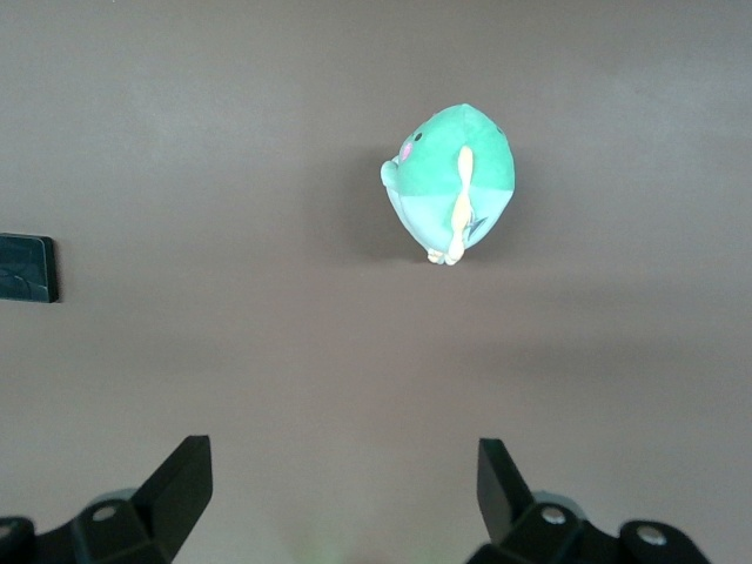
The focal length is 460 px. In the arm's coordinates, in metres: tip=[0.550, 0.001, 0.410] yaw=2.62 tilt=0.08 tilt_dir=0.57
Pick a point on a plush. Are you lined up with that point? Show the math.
Plush: at (448, 181)
Where the gripper would land: (379, 269)
Offset right in the image ≈ 0.061 m
Offset up in the image ≈ 0.101 m
Image right, in the arm's axes = (cos(yaw), sin(yaw)) = (cos(2.62), sin(2.62)) = (-0.867, 0.498)
Image up, in the arm's axes = (-sin(yaw), cos(yaw)) = (-0.498, -0.867)
Move = offset right · image right + offset up · image up = 0.061 · (-0.867, 0.498) + 0.101 · (-0.498, -0.867) = (-0.103, -0.057) m
New position = tip + move = (0.550, 0.001) + (-0.103, -0.057) = (0.447, -0.056) m
Distance to move = √((-0.103)² + (-0.057)²) = 0.118 m
Lined up (within 0.02 m)? 0.118 ≥ 0.02, so no
